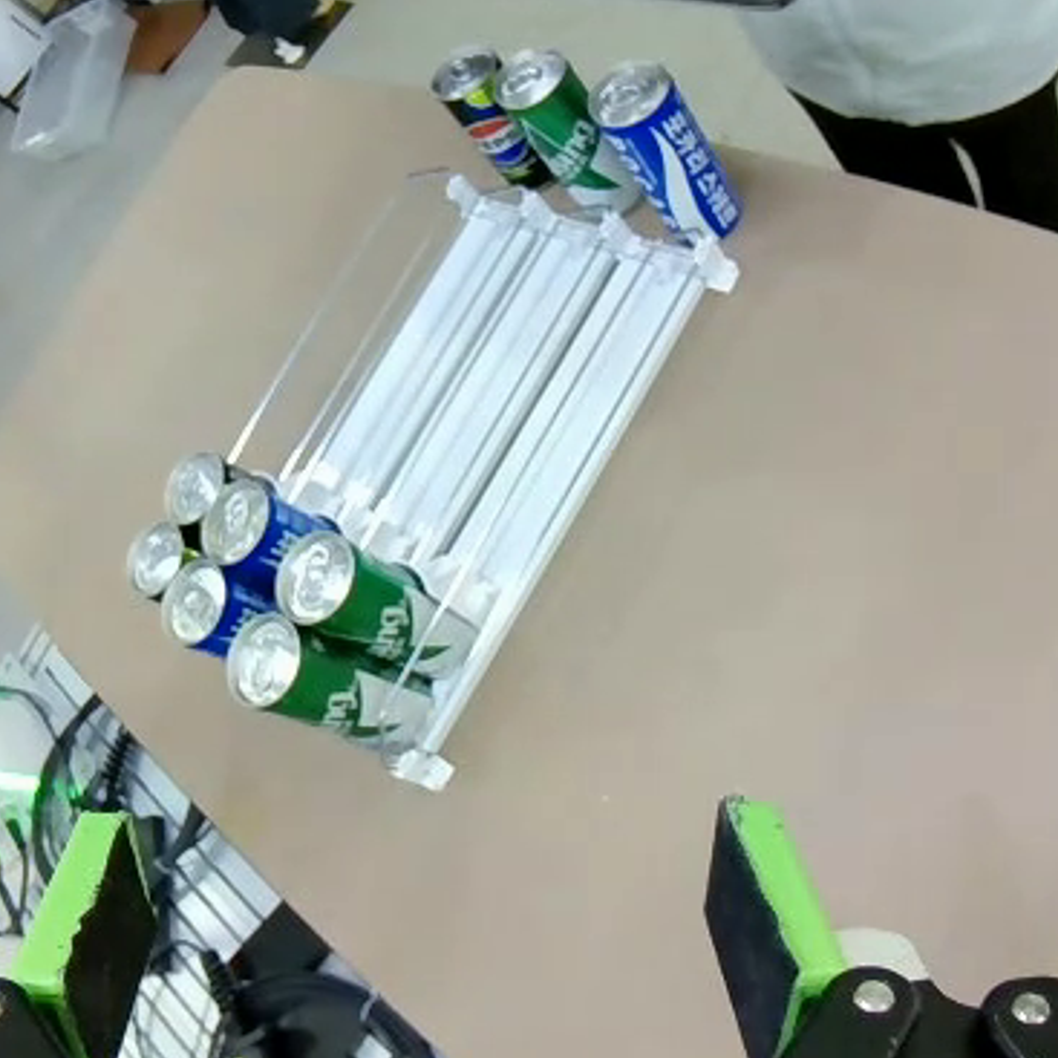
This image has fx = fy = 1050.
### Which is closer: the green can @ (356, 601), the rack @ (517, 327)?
The green can is nearer.

